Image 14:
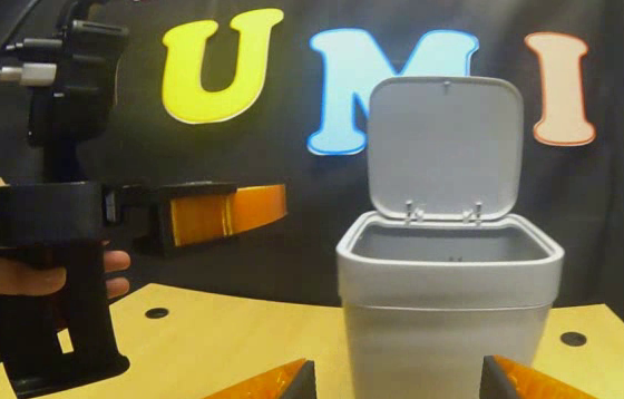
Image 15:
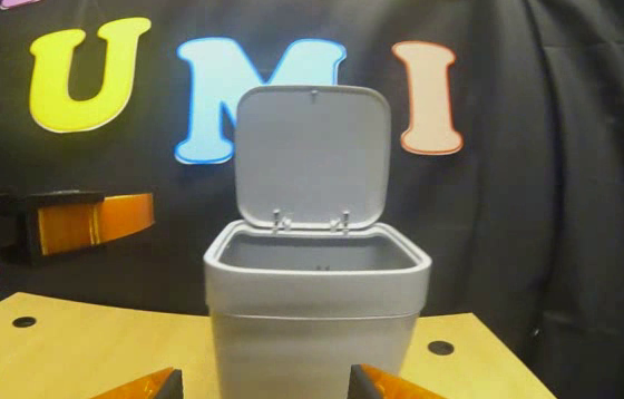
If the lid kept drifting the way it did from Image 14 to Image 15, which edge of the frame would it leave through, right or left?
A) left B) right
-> A
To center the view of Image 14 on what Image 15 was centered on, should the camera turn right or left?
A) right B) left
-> A
